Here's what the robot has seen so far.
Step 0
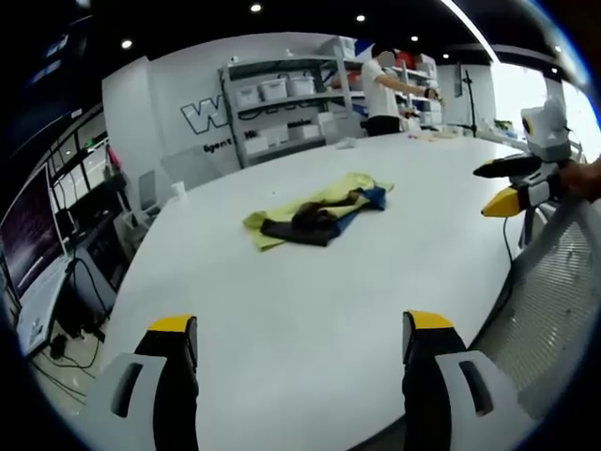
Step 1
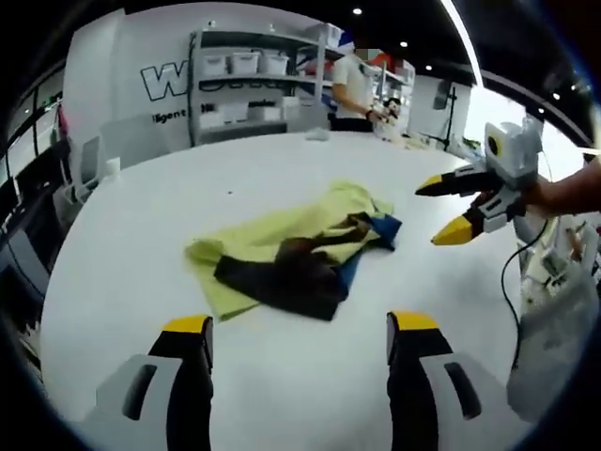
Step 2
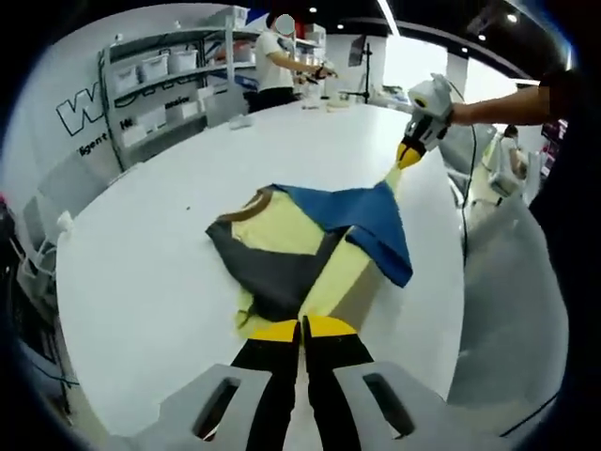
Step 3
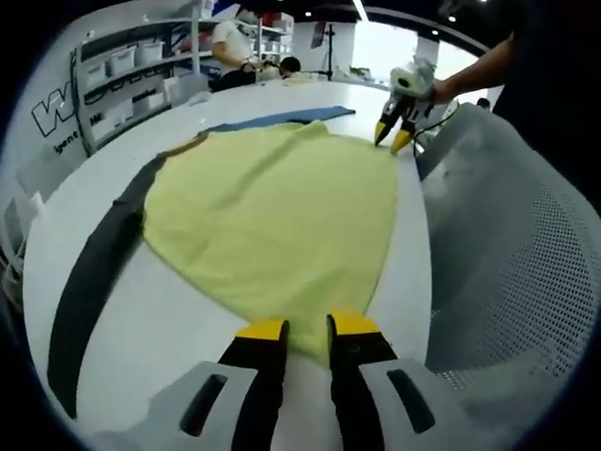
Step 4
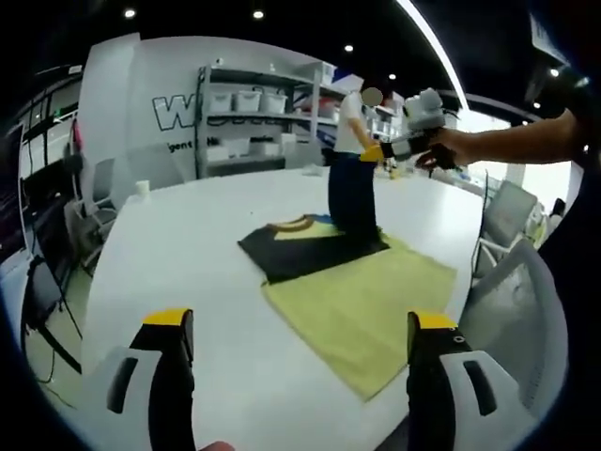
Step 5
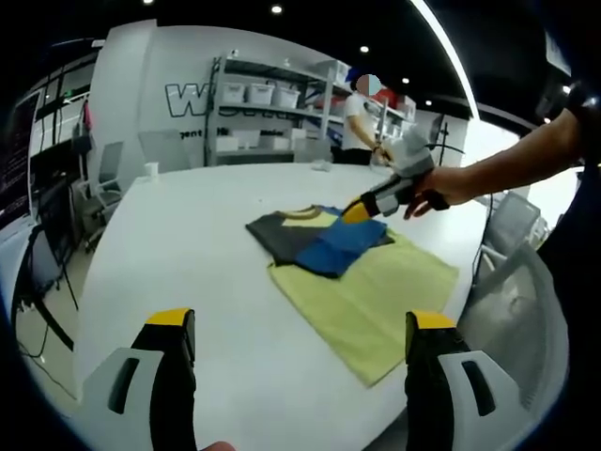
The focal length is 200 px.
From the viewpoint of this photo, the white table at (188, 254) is 32 cm away.
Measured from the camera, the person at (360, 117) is 155 cm away.
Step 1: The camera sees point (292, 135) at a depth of 100 cm.
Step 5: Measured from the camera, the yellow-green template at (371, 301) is 28 cm away.
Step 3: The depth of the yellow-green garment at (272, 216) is 20 cm.
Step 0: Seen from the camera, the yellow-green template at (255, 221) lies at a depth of 42 cm.
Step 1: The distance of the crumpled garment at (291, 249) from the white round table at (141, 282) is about 21 cm.
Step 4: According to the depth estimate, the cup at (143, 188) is 66 cm from the camera.
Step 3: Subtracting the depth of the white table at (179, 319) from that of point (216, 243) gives 5 cm.
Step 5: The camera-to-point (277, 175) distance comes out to 94 cm.
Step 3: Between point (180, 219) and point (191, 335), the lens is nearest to point (191, 335).
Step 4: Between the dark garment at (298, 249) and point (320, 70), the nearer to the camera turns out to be the dark garment at (298, 249).
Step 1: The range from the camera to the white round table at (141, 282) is 19 cm.
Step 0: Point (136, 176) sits 175 cm from the camera.
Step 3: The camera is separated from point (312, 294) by 14 cm.
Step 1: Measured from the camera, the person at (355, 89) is 124 cm away.
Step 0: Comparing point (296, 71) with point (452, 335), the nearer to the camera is point (452, 335).
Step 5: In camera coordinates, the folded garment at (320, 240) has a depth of 42 cm.
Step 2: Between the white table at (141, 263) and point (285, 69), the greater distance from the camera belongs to point (285, 69).
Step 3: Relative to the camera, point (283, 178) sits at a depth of 25 cm.
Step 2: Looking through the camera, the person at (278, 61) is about 109 cm away.
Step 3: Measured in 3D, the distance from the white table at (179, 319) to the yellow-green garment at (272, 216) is 13 cm.
